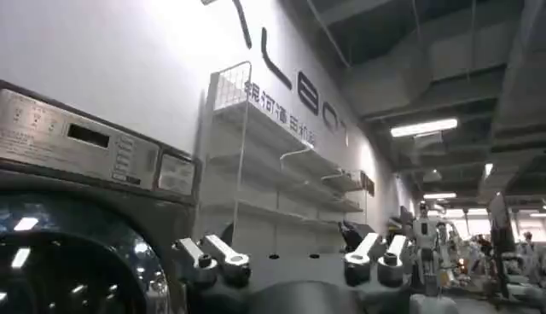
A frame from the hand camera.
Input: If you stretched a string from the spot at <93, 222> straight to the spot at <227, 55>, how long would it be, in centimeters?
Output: About 171.1 centimeters apart.
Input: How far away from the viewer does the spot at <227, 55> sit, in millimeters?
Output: 1981 millimeters, roughly.
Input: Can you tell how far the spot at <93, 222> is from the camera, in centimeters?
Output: I'd say 49.8 centimeters.
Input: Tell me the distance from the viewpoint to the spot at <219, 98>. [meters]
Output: It's 1.796 meters away.
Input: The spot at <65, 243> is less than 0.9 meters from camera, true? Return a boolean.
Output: True
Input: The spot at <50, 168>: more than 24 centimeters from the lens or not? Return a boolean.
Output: True
